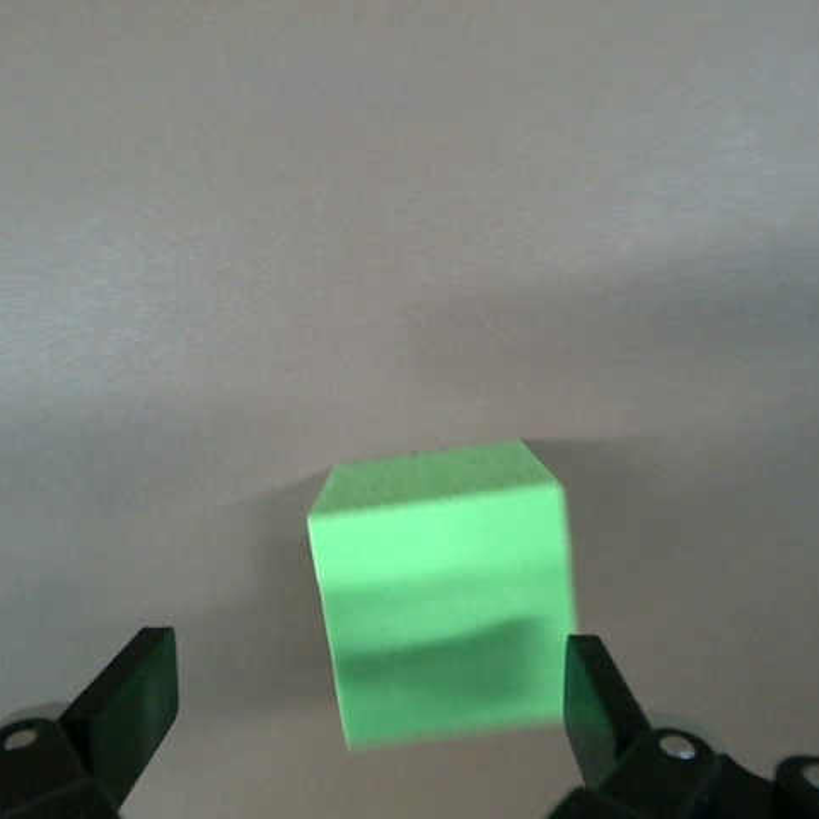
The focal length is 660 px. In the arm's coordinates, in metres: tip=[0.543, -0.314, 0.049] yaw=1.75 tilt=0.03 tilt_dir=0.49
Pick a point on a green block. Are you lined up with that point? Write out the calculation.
Green block: at (444, 589)
Going straight down, the gripper lands at: (371, 666)
Error right in the picture: about 0.018 m
Error up in the picture: about 0.025 m
Picture right, in the arm's axes = (cos(yaw), sin(yaw)) = (cos(1.75), sin(1.75)) = (-0.178, 0.984)
Picture up, in the arm's axes = (-sin(yaw), cos(yaw)) = (-0.984, -0.178)
Move = error right * picture right + error up * picture up = 0.018 * (-0.178, 0.984) + 0.025 * (-0.984, -0.178) = (-0.028, 0.013) m
Target = tip + move = (0.543, -0.314) + (-0.028, 0.013) = (0.515, -0.301) m
Distance to move = sqrt((-0.028)^2 + 0.013^2) = 0.031 m
Lined up (within 0.02 m)? 0.031 >= 0.02, so no
